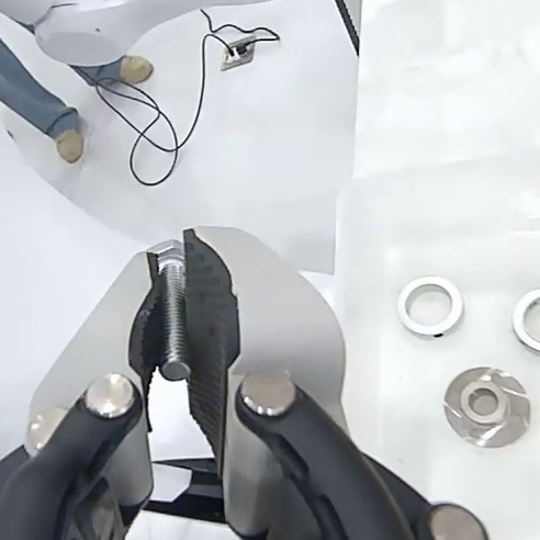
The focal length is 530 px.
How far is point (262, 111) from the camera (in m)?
1.58
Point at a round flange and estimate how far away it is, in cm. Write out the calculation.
Pixel: (485, 404)
Edges: (445, 406), (529, 406)
Size in pixels = 529 - 445 = 84 px
True size ≈ 5.7 cm
Distance = focal length · true size / size in pixels = 530 · 5.7 / 84 = 36.0 cm
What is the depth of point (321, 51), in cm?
153.9
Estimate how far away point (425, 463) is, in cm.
37.9
